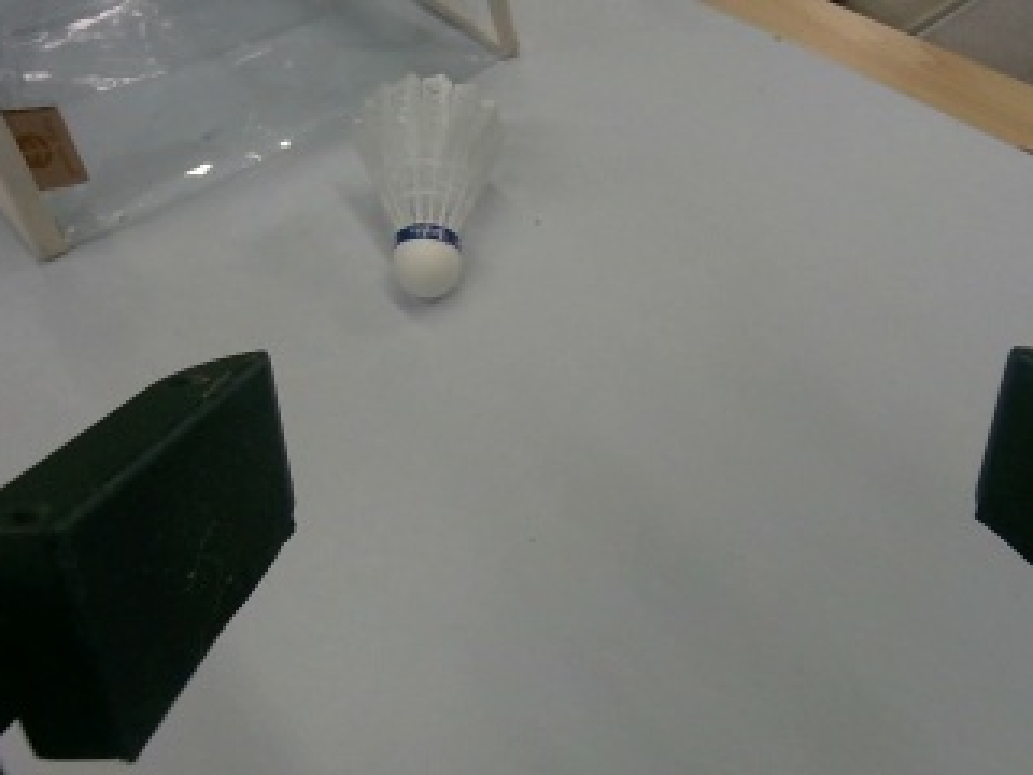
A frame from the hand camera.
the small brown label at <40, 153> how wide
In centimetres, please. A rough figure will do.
around 2 cm
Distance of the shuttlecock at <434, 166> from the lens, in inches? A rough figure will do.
around 11 in
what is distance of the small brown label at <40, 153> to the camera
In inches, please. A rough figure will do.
around 11 in
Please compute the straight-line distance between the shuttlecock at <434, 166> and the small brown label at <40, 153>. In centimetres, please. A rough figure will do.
around 15 cm
